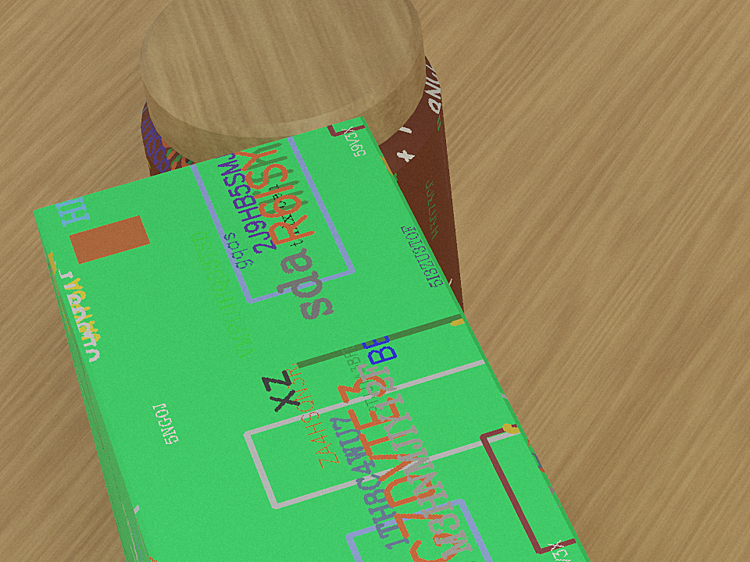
Prompt: What's the distance to the spot at pixel (375, 110) from the camera position?
(a) 193cm (b) 52cm (c) 100cm (d) 27cm
Response: b

Prompt: Depth ordering question: the spot at pixel (308, 83) in front of the spot at pixel (74, 309) relative to the camera?
(a) No (b) Yes
Response: a

Prompt: Which is farther away in this picture, the spot at pixel (117, 510) or the spot at pixel (414, 193)?
(a) the spot at pixel (414, 193) (b) the spot at pixel (117, 510)
Response: a

Prompt: Say the depth of the spot at pixel (163, 513).
(a) 36cm (b) 75cm
Response: a

Prompt: How far does the spot at pixel (257, 239) lie from the point of view of this shot?
(a) 9cm (b) 40cm (c) 19cm (d) 4cm
Response: b

